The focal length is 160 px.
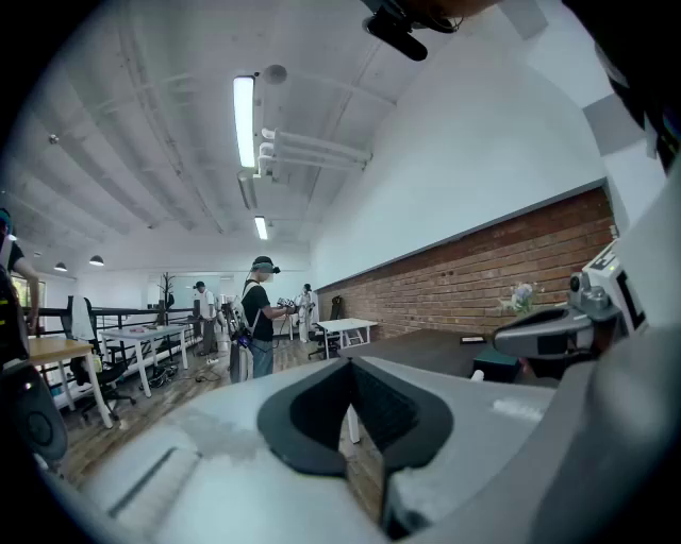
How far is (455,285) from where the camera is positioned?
100.4cm

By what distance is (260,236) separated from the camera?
3.67 m

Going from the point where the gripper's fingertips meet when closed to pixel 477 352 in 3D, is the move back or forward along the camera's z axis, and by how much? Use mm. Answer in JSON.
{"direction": "forward", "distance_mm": 488}

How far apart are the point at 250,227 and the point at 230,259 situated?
1044 millimetres

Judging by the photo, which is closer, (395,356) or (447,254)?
(395,356)

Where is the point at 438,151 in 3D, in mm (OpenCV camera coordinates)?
(688, -883, 876)

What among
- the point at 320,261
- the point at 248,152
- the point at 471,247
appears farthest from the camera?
the point at 320,261

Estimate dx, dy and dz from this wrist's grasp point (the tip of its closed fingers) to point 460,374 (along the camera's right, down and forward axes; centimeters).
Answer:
(43.6, 32.7, 35.6)

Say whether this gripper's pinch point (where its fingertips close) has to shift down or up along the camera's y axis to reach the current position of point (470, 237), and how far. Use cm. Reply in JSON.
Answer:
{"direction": "up", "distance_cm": 29.9}

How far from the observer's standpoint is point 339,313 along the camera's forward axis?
117.17 inches

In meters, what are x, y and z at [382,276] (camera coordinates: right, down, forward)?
(0.459, 0.029, 1.811)

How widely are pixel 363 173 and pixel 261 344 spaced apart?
225.3 cm

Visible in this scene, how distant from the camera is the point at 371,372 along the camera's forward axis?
8.6 centimetres

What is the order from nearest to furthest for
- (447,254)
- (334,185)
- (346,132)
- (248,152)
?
(447,254) → (248,152) → (346,132) → (334,185)

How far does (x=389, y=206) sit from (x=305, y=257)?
3470 mm

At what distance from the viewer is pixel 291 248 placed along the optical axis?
4478 mm

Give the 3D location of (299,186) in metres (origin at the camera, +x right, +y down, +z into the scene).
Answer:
(-0.749, -1.535, 2.536)

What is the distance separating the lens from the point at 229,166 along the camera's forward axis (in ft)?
6.47

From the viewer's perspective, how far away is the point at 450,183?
849mm

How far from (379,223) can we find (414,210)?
0.49 meters

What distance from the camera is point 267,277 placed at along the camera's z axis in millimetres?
1518

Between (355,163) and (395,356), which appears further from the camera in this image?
(355,163)

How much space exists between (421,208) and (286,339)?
399.1 cm

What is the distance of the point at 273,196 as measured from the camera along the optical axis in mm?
2250

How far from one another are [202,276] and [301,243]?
2.95 meters

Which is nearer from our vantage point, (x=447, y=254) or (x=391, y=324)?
(x=447, y=254)

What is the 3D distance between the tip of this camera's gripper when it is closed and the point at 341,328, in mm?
1680
